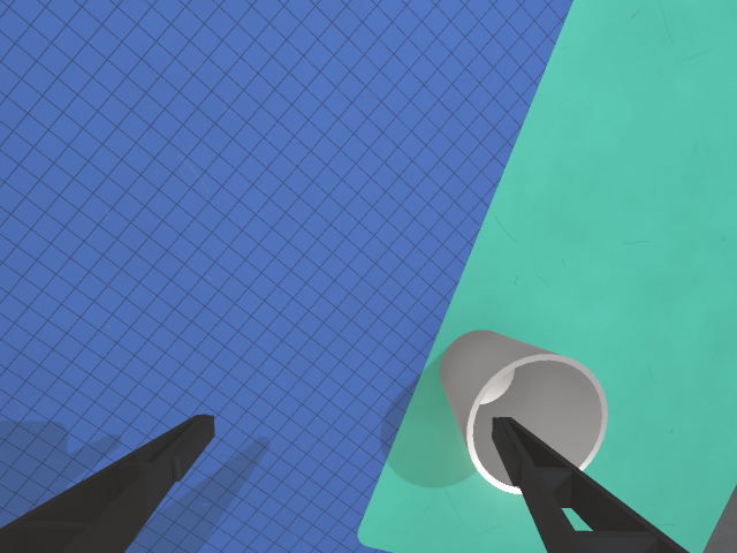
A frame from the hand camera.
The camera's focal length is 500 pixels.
> Which way is the cup seen at x=524, y=396, left or right of the gripper jaws?
Right.
> Which way is the spot at pixel x=92, y=1 from the fingertips, left or right, and how far? No need to be exact.
Left: 13cm.
> Would you say the spot at pixel x=188, y=233 is left or right of the gripper?
Left.
> Up or down relative to the camera picture to get the arm pointing at the spot at pixel x=92, y=1?
Up.
> How much does the wrist need to advance for the fingertips to be even with the cup seen at x=524, y=396? No need to be exact.
Around 16cm.
> Is the spot at pixel x=81, y=371 inside 8.8cm of the manipulator's finger tips?
No.
> The spot at pixel x=188, y=233: how far in front of the fingers, along the direction the hand points? No need to be exact.
Around 14cm.
